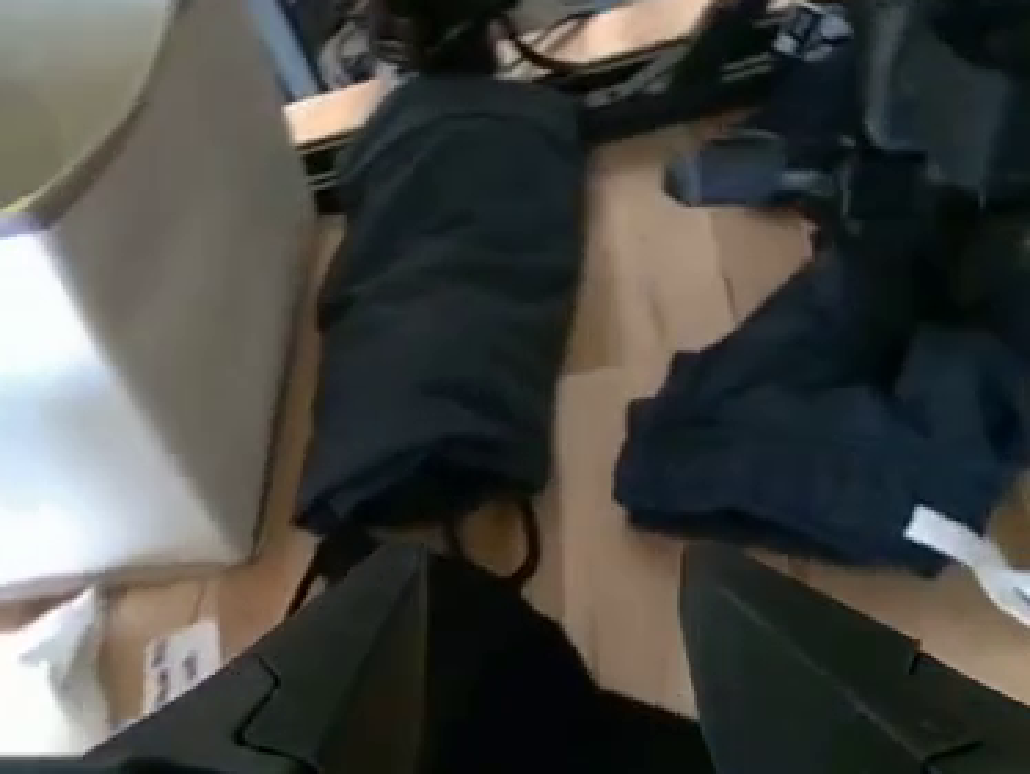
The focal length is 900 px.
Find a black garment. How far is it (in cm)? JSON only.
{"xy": [458, 265], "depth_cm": 45.5}
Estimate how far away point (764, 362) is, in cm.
36.0
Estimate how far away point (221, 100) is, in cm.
44.7
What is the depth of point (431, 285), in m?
0.446
